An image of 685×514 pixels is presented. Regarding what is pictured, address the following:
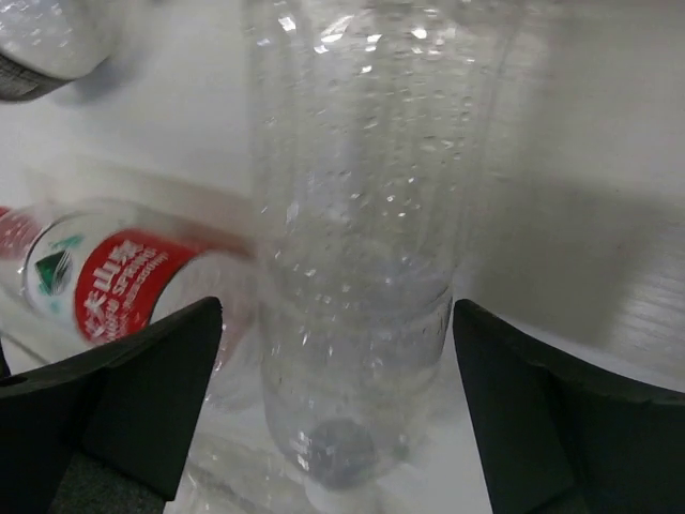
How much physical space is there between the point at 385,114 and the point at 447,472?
161 millimetres

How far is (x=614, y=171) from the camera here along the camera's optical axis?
11.6cm

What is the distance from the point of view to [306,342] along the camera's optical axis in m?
0.204

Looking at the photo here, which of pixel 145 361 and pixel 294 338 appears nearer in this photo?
pixel 145 361

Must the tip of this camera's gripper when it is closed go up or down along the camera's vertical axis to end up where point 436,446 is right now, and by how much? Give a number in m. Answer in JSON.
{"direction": "down", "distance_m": 0.068}

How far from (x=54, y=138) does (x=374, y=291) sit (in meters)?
0.222

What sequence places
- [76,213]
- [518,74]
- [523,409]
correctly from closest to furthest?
[523,409], [518,74], [76,213]

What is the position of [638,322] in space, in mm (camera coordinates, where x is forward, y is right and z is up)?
(127, 88, -21)

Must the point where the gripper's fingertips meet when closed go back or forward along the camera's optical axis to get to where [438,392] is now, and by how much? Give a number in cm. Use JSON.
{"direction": "forward", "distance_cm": 2.8}

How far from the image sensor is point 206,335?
134 mm

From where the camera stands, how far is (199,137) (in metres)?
0.190

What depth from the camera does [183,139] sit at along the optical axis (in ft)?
0.641

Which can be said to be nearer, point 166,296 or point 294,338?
point 166,296

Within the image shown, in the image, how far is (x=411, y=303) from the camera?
0.162 metres

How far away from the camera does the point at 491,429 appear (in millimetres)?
108

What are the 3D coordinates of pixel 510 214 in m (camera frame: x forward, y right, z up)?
(0.134, 0.051, 0.013)

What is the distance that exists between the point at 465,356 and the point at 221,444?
0.744ft

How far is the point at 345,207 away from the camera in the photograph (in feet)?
0.535

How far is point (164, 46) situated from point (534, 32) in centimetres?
15.0

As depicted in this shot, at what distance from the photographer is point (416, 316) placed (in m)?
0.164

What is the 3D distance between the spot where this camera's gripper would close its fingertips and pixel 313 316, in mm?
47

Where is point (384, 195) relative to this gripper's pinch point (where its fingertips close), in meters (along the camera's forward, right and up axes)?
(0.005, 0.018, 0.040)

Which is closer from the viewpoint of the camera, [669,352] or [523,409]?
[523,409]

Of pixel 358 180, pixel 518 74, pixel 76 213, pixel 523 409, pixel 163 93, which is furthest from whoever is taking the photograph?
pixel 76 213

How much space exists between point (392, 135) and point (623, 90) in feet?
0.221

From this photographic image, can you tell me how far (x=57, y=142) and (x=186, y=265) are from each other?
15.3 cm

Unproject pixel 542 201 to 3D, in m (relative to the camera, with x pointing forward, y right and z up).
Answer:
(0.128, 0.058, 0.016)
